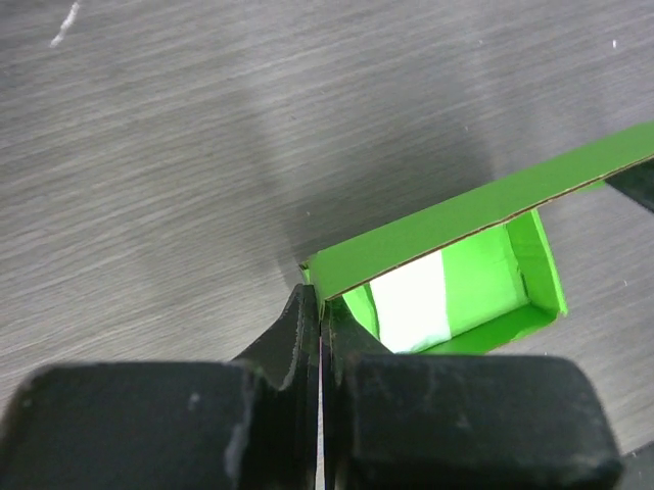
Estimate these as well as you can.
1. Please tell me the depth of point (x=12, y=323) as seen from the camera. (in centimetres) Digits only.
20.0
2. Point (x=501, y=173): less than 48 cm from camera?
Yep
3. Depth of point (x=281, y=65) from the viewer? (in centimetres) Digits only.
21.0
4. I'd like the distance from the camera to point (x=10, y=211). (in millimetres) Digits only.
193
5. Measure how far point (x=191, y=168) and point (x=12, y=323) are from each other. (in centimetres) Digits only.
11.9
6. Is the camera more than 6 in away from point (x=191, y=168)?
Yep
